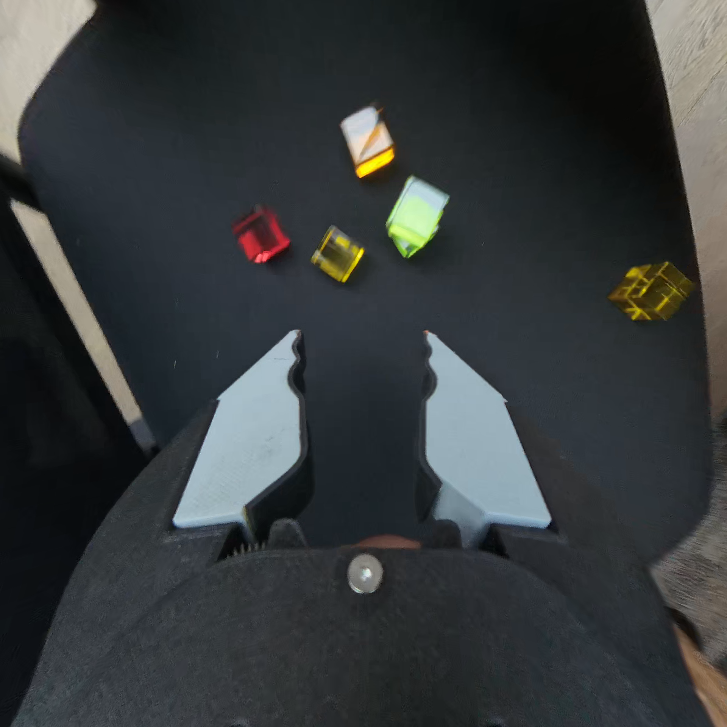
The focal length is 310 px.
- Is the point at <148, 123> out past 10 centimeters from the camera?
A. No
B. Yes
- B. Yes
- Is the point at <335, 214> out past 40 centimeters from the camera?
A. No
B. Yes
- A. No
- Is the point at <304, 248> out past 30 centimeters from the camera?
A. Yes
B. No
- B. No
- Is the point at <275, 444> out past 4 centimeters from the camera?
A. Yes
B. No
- A. Yes
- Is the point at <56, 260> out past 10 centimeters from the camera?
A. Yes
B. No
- A. Yes
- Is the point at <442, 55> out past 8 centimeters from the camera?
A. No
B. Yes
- B. Yes
